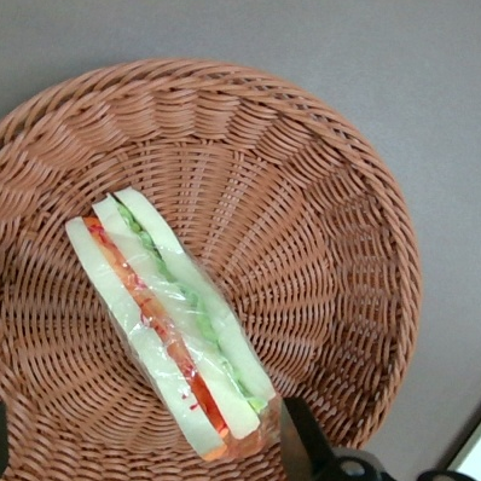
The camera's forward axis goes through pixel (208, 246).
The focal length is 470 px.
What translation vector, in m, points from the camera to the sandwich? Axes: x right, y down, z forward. (-0.015, 0.036, 0.218)
